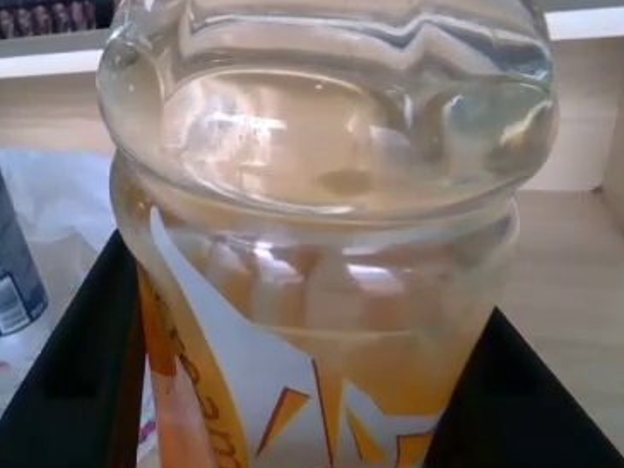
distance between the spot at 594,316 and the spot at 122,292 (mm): 374
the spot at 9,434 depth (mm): 66
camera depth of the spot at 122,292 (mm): 95
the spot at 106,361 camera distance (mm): 81
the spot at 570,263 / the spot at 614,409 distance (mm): 147
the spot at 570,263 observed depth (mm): 453
